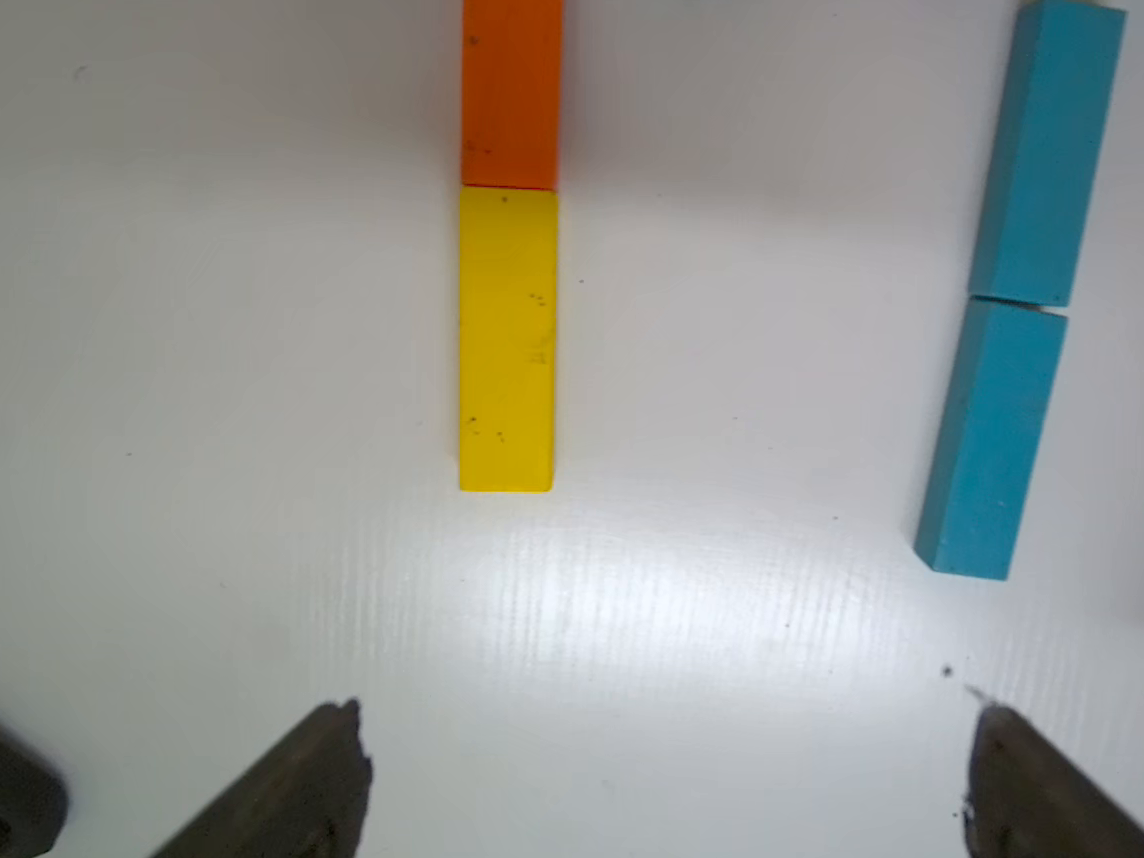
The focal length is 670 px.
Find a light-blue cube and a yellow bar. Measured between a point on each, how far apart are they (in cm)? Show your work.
Light-blue cube: at (1064, 53), depth ≈ 21.5 cm
Yellow bar: at (504, 216), depth ≈ 20.6 cm
Gap in the image plane ≈ 18.5 cm
Depth gap = 21.5 − 20.6 = 0.9 cm
Straight-line distance = √(gap in the image plane² + depth gap²) = √(18.5² + 0.9²) = 18.5 cm
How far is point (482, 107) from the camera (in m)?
0.20
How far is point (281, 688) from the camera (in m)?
0.23
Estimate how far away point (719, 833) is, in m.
0.26
